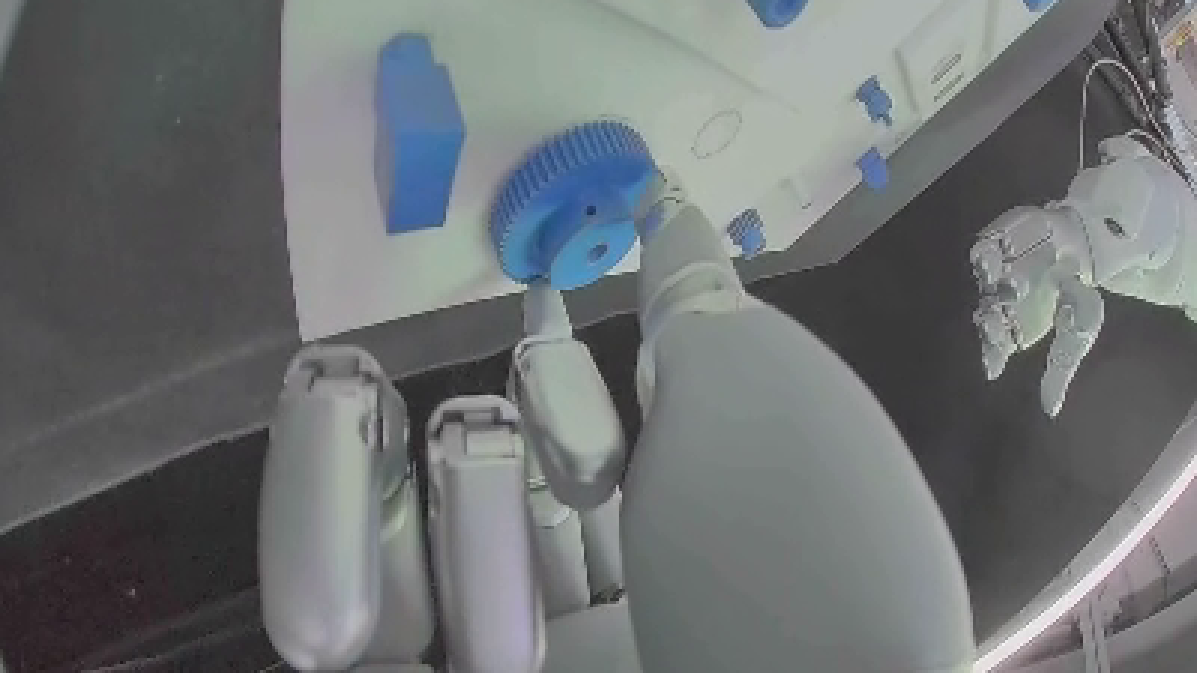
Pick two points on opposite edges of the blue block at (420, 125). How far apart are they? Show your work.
Actual size ≈ 3.0 cm
Endpoints: (420, 34), (420, 228)
Size in pixels = 228 - 34 = 194 px
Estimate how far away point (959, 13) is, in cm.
13.6
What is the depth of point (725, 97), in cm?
13.2
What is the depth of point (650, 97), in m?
0.11
